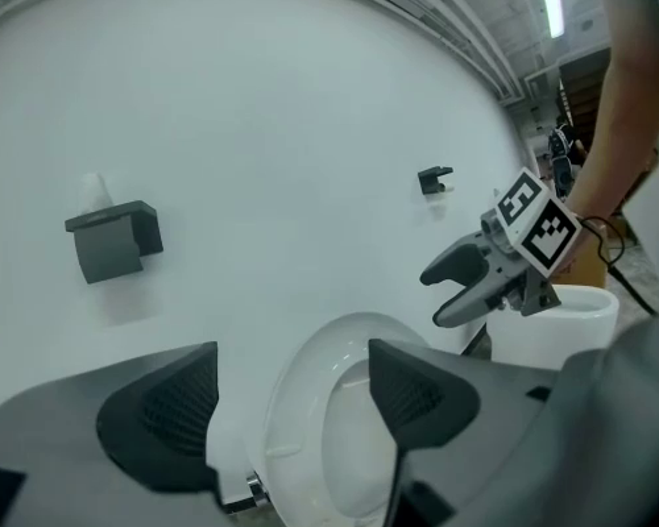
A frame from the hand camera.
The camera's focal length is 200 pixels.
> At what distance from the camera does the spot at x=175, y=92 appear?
13.3 inches.
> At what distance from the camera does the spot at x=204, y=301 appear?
16.6 inches.
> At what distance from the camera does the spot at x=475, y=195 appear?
46.1 inches.
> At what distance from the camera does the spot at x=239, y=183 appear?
17.9 inches.
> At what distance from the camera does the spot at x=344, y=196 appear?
24.5 inches.
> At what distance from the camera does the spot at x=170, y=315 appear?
15.0 inches.
